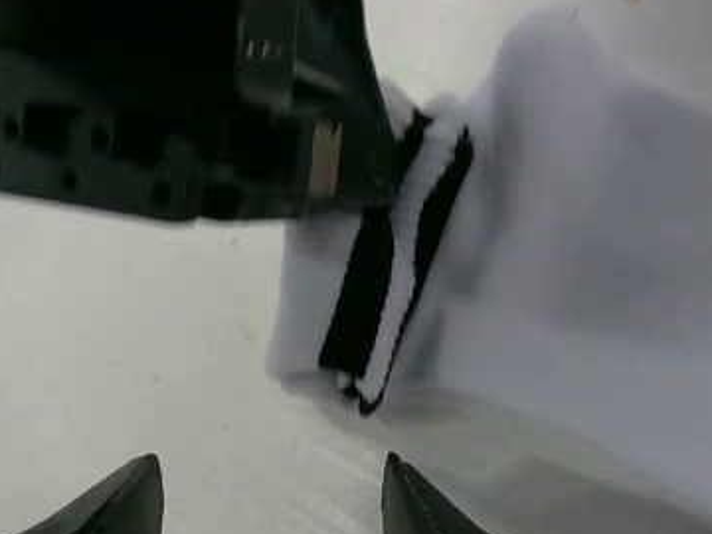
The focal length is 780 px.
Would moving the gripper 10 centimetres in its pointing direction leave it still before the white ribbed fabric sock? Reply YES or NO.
NO.
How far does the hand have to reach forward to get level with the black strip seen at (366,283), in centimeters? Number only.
5.4
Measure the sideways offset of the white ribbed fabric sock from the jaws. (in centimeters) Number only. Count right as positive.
+8.0
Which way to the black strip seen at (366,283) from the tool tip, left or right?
right
